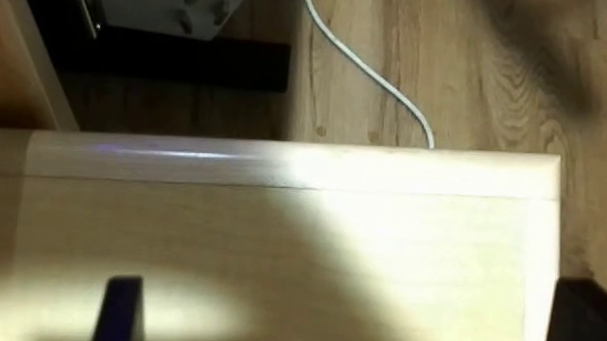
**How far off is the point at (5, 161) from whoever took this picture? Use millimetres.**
362 mm

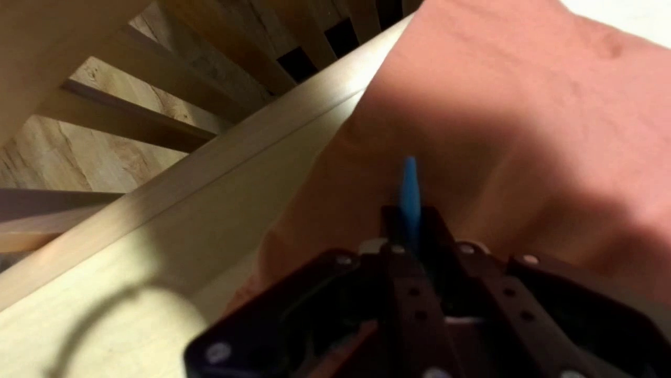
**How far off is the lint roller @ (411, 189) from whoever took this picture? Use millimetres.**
157 mm

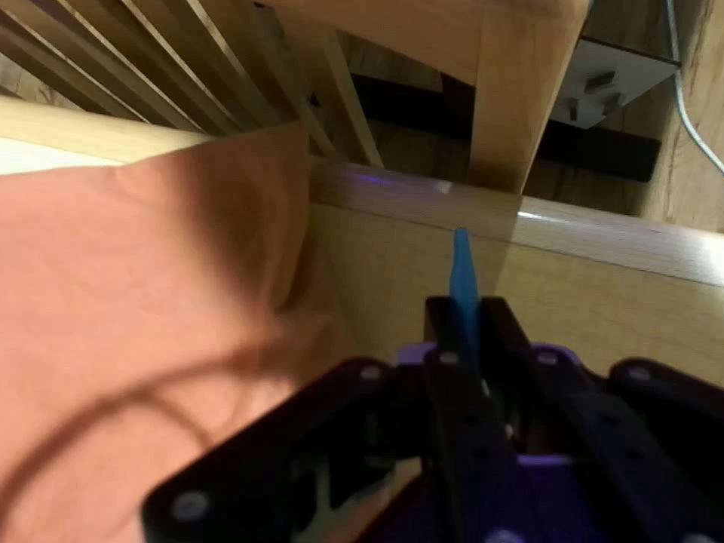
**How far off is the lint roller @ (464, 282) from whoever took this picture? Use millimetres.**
167 mm

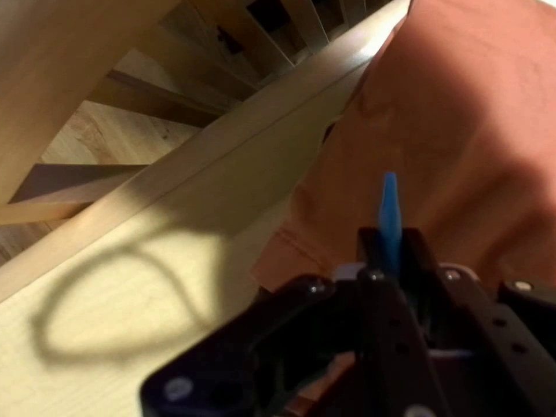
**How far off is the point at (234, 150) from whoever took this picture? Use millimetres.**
308 mm

